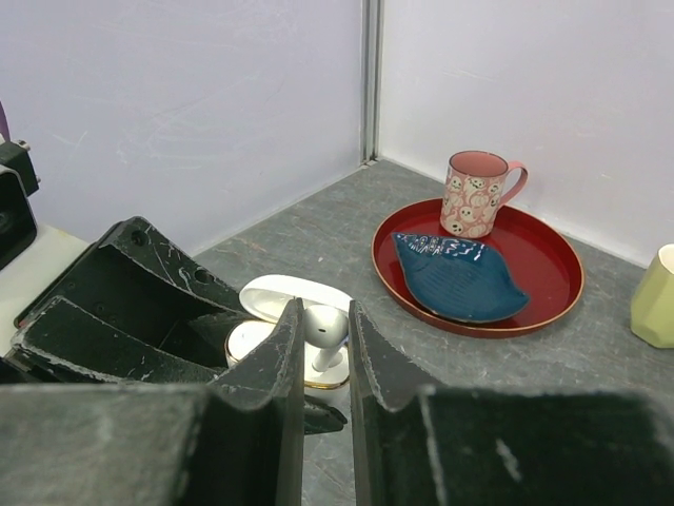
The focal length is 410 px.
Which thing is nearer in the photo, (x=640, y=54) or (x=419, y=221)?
(x=640, y=54)

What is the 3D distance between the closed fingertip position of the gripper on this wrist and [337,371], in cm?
3.1

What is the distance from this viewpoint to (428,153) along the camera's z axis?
850 mm

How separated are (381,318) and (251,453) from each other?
0.511 metres

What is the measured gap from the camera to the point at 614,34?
0.543m

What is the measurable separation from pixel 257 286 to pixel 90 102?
0.506 metres

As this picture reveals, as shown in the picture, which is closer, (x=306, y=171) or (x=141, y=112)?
(x=141, y=112)

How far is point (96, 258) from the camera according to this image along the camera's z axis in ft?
0.579

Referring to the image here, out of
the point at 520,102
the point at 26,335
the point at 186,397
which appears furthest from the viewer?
the point at 520,102

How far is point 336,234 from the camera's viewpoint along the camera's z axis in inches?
27.53

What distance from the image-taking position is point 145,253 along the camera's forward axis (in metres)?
0.181

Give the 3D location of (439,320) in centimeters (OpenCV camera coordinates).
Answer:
(13.2, 8.4, 51.7)

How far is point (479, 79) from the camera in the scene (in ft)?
2.306

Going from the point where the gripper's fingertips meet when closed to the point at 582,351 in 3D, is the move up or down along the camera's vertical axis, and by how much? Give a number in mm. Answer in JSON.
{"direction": "down", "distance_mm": 100}

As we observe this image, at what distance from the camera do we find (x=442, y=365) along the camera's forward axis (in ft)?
1.620

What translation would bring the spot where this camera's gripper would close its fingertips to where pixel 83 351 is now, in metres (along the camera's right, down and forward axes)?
(-0.091, 0.015, 0.001)

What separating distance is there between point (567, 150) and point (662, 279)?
278 millimetres

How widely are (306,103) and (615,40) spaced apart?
1.608 ft

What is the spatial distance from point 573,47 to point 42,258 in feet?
2.257

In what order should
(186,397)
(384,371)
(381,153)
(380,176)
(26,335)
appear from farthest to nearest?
(381,153), (380,176), (26,335), (384,371), (186,397)

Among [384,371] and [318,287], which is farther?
[318,287]

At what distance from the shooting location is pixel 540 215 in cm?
72.8

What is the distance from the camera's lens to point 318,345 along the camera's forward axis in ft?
0.470

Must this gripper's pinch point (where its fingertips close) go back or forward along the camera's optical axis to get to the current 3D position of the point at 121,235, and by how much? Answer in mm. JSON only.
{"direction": "forward", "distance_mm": 28}

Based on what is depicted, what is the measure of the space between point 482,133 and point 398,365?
0.744 m

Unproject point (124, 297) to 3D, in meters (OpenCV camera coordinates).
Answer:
(-0.094, 0.020, 0.183)

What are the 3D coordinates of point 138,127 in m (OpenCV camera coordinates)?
(-0.282, -0.182, 0.586)
